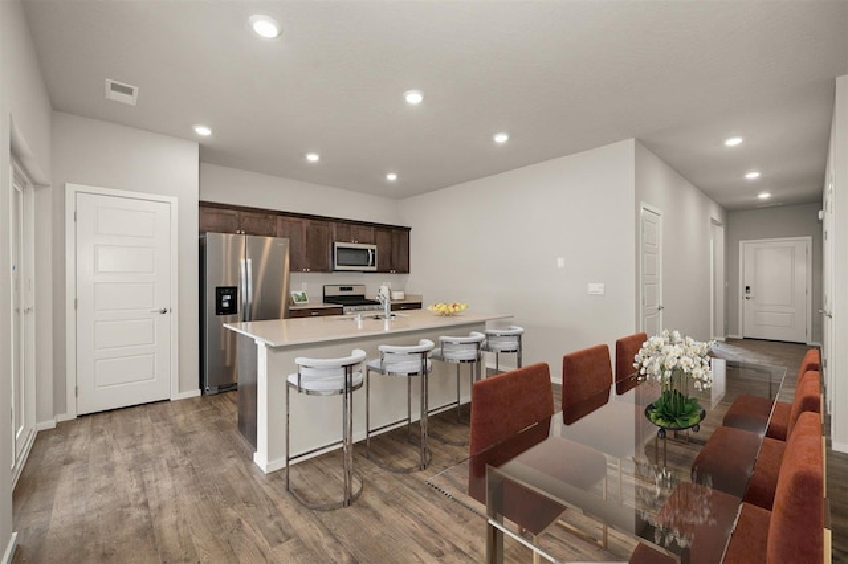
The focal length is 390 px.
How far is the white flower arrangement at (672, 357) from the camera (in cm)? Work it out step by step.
Endpoints: (633, 360), (711, 360)
Real span ≈ 33.4 cm
Span in the image = 711 - 633 = 78 px
Distance = focal length × real span / span in the image = 390 × 33.4 / 78 = 167.0 cm
